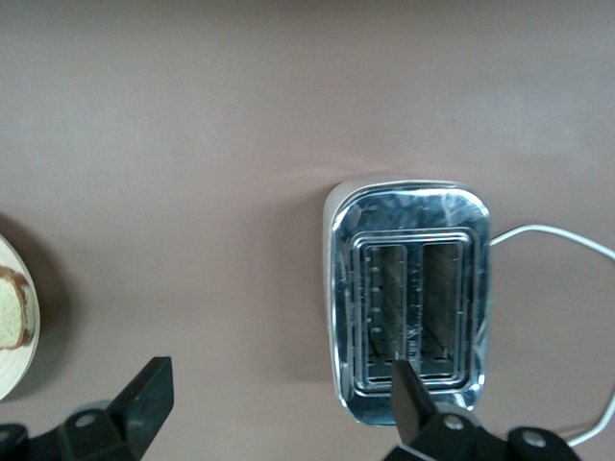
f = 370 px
how far to the toaster at pixel (407, 299) from the fingertips -> Around 22.0 centimetres.
